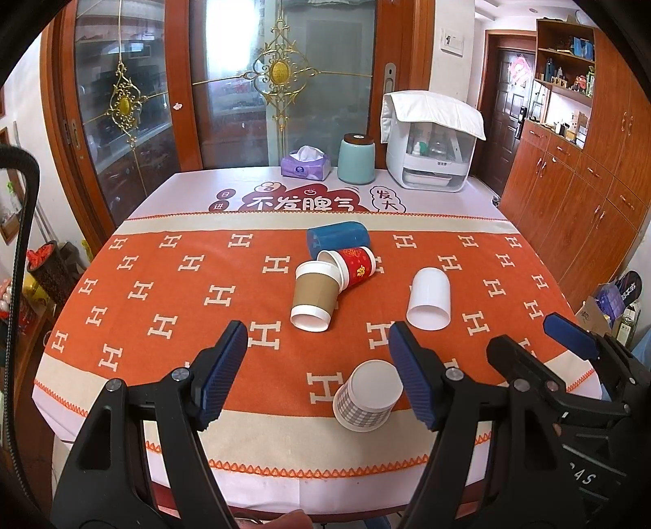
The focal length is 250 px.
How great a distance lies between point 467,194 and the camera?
0.74 meters

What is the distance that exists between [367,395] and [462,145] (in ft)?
2.43

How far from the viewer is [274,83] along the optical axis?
661 millimetres

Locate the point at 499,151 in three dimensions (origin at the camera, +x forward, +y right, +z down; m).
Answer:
(2.486, 2.391, -1.391)

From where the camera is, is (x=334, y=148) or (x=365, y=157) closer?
(x=365, y=157)

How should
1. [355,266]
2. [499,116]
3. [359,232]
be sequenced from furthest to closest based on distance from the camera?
1. [499,116]
2. [359,232]
3. [355,266]

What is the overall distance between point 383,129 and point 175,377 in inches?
33.30

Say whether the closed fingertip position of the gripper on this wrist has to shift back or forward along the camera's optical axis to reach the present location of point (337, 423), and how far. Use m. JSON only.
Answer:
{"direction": "forward", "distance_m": 0.123}

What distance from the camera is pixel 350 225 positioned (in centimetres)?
45.9

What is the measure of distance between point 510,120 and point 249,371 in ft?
12.14

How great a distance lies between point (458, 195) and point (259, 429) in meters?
0.82

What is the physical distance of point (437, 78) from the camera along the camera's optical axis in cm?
61.9

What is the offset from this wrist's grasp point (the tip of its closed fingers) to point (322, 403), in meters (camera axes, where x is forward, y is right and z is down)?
(0.144, 0.004, 0.149)

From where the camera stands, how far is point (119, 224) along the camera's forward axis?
1.21 meters

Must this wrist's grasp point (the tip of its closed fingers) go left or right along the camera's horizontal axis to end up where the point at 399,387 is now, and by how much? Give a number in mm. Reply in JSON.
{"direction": "right", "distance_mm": 78}

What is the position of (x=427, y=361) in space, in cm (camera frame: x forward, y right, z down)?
(8.3, 4.1, 4.0)

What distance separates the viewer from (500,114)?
2.33 metres

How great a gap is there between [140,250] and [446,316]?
629mm

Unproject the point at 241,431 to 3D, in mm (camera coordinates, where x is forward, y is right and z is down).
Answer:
(238, -95, 212)

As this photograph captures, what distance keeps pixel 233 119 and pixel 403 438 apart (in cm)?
95.0

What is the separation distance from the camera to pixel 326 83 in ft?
2.23

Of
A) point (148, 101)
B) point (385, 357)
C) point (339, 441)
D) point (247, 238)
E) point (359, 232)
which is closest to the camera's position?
point (339, 441)

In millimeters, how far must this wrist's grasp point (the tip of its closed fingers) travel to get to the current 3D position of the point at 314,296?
205

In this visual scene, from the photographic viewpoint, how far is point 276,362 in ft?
1.03

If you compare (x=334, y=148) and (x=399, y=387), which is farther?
(x=334, y=148)

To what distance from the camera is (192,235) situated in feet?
1.70
